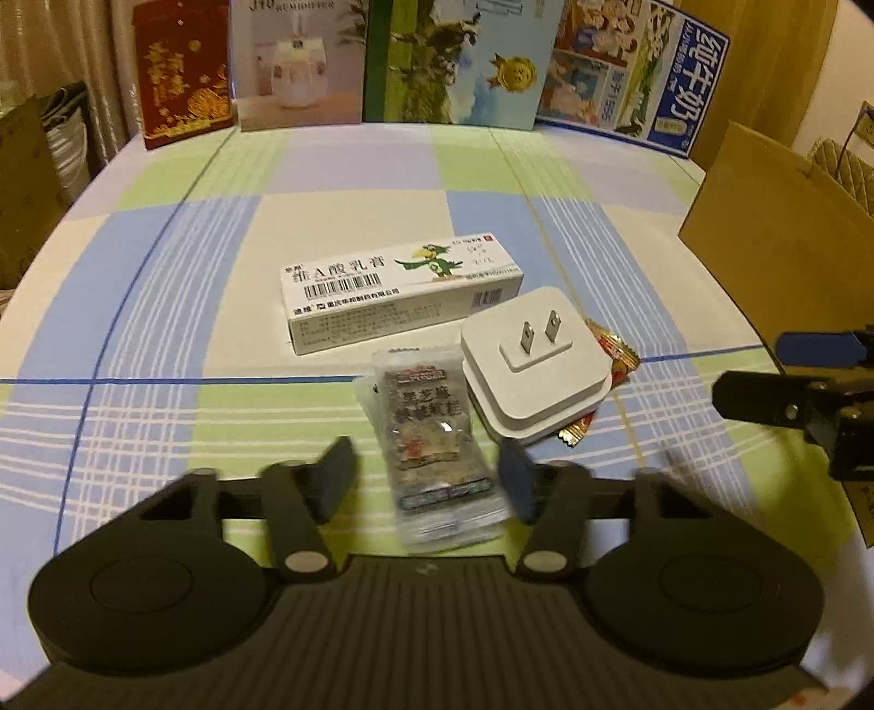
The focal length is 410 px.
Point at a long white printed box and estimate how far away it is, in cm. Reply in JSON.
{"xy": [344, 299], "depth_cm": 18.8}
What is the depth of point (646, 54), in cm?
36.7
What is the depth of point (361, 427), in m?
0.178
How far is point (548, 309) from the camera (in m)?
0.182
